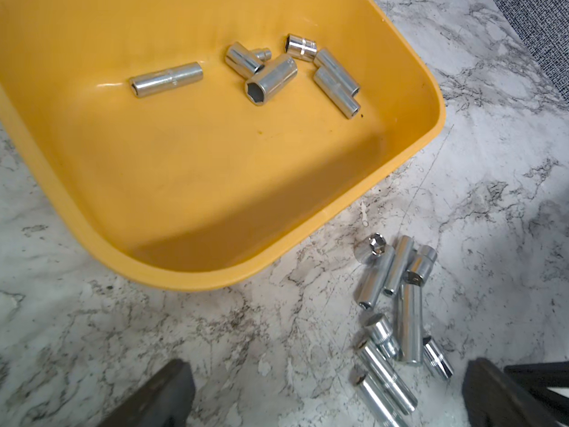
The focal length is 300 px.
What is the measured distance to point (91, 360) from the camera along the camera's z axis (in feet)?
0.492

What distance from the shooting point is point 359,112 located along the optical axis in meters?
0.260

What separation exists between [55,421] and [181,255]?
7.6 centimetres

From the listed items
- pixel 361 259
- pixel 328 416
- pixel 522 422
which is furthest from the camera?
pixel 361 259

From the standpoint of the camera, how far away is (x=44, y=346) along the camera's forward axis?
0.147 meters

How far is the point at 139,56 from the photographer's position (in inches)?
7.76

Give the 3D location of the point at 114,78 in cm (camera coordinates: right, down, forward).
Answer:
(-10.1, -7.7, 19.6)

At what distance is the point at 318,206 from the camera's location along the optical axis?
0.696 ft

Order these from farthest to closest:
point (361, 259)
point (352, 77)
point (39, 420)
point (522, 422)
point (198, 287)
point (352, 77) > point (361, 259) > point (39, 420) > point (198, 287) > point (522, 422)

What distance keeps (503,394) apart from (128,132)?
0.206m

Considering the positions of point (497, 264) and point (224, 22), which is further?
point (497, 264)

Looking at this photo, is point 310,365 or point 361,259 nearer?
point 310,365

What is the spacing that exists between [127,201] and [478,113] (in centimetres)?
36.9

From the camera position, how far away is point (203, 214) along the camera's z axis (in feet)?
0.611

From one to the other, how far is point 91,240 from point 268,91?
0.155m

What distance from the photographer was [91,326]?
0.506 feet

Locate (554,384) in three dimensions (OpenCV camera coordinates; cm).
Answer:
(14.6, 8.7, 15.1)

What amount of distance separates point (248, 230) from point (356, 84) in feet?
0.509

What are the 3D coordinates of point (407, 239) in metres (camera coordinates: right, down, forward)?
(0.093, 0.018, 0.219)

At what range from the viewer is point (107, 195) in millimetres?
174

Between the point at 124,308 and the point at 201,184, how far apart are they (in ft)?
0.239

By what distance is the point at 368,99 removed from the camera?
25.9cm
